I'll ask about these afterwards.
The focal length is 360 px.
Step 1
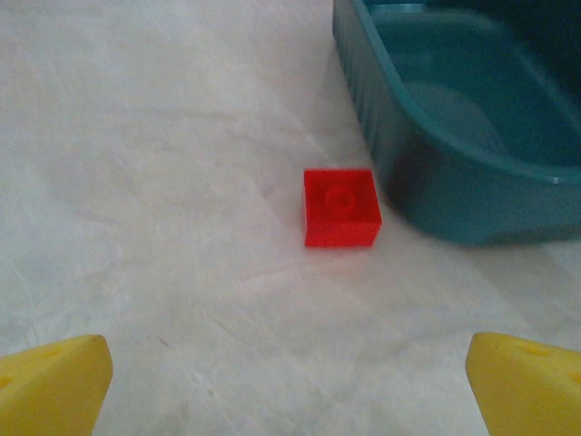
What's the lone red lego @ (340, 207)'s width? Approximately 0.03 metres.
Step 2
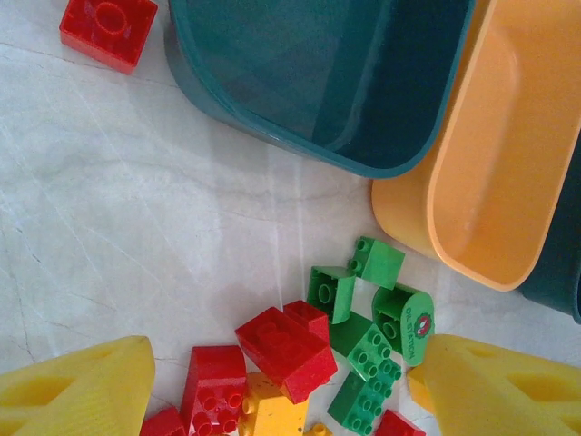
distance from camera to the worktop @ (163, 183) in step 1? Maybe 0.19 metres.
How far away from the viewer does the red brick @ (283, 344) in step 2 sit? Its depth is about 0.21 metres.
